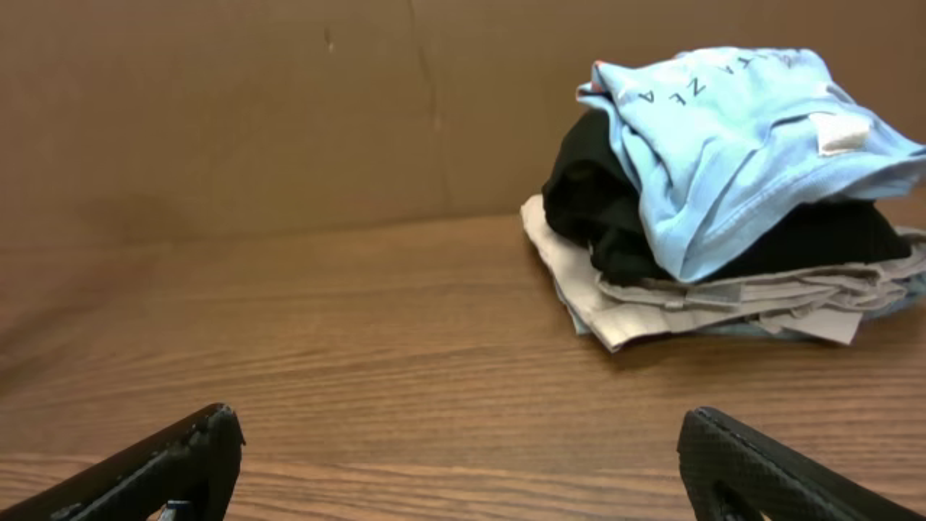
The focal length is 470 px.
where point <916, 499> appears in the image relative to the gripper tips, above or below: Below.
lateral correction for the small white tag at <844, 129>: Right.
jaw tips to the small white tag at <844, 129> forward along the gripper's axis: 0.217m.
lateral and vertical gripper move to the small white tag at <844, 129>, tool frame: Right: 0.231m, up: 0.026m.
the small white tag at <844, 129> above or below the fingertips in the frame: Above.
